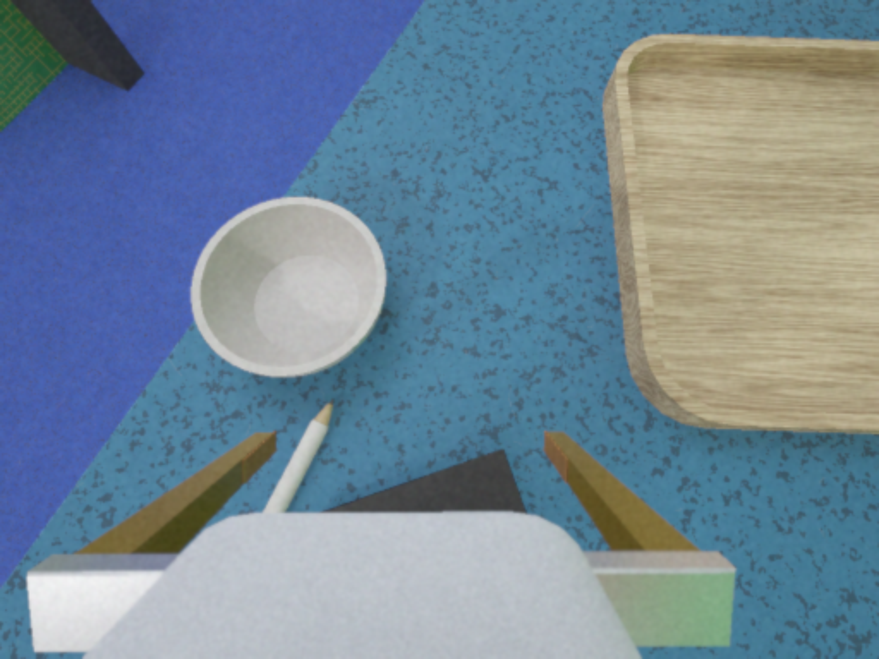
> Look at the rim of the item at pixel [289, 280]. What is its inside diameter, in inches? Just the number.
3.3
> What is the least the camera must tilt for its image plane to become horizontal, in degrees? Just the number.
17
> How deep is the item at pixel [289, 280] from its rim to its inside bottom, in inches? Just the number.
1.2
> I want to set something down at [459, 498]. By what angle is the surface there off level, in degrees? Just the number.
0
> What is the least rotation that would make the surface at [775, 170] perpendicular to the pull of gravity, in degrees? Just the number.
0
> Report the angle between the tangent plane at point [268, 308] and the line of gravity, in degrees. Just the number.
90
